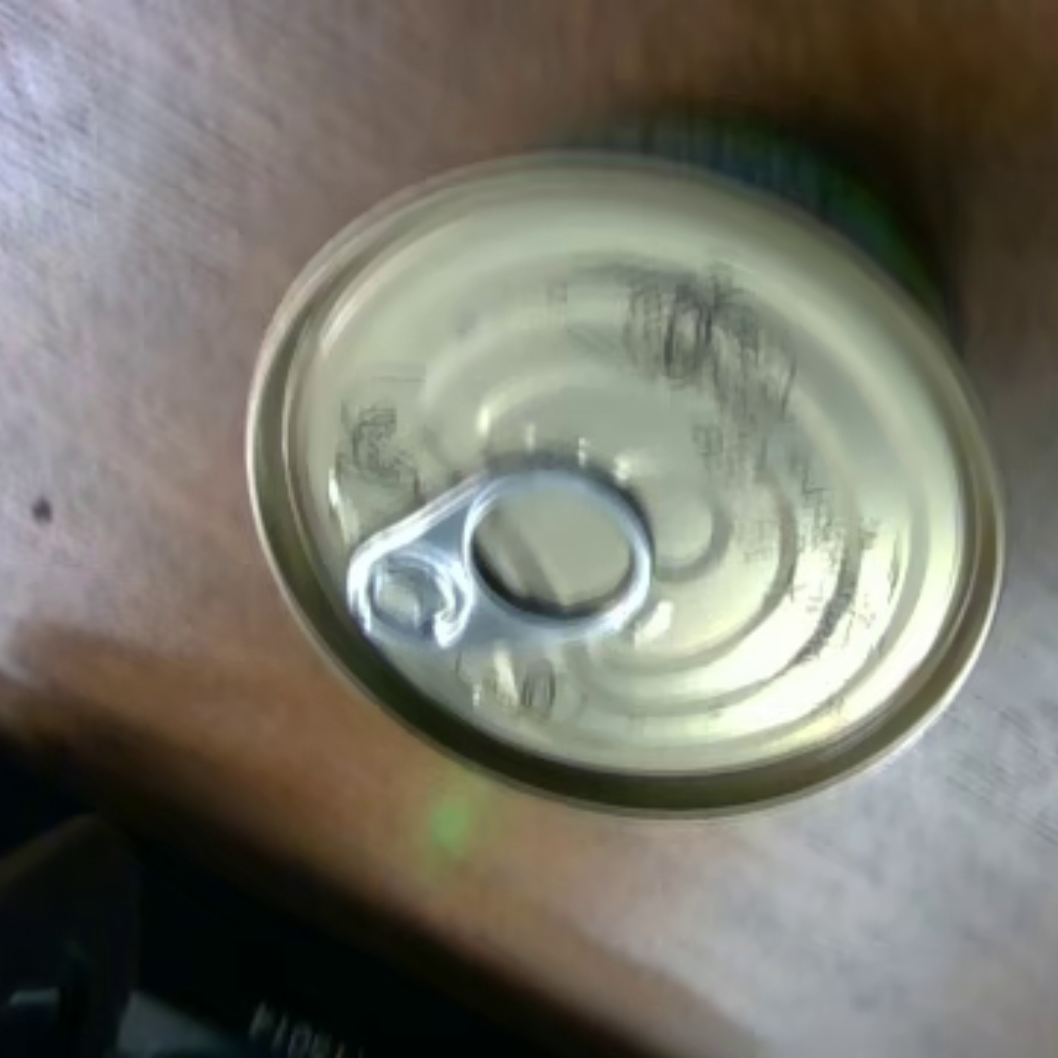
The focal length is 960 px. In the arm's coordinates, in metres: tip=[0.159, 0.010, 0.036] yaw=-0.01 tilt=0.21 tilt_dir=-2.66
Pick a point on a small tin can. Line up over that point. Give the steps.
Small tin can: at (624, 489)
Spot straight below the gripper: (681, 754)
Offset right in the picture: about -0.005 m
Offset up in the picture: about 0.035 m
Picture right, in the arm's axes = (cos(yaw), sin(yaw)) = (cos(-0.01), sin(-0.01)) = (1.000, -0.010)
Picture up, in the arm's axes = (-sin(yaw), cos(yaw)) = (0.010, 1.000)
Move = offset right * picture right + offset up * picture up = -0.005 * (1.000, -0.010) + 0.035 * (0.010, 1.000) = (-0.005, 0.035) m
Goal = tip + move = (0.159, 0.010) + (-0.005, 0.035) = (0.154, 0.045) m
Length of the move = sqrt((-0.005)^2 + 0.035^2) = 0.035 m
Lined up before the move (within 0.02 m)? 0.035 >= 0.02, so no
